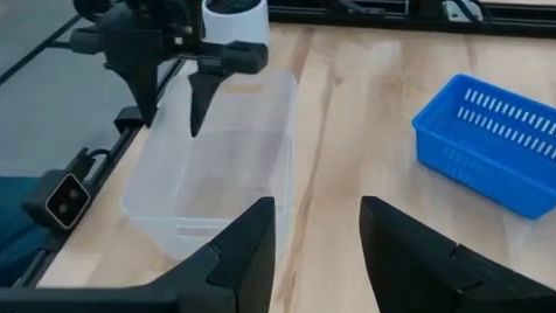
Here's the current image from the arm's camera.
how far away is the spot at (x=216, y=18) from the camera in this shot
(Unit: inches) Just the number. 20.8
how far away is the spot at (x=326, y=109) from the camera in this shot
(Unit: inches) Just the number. 19.0
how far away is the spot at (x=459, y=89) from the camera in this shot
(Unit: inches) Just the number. 16.8
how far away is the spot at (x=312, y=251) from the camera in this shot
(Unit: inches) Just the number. 13.8
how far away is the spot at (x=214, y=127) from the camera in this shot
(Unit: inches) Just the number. 18.7
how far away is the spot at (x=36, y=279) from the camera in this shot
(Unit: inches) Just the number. 13.9
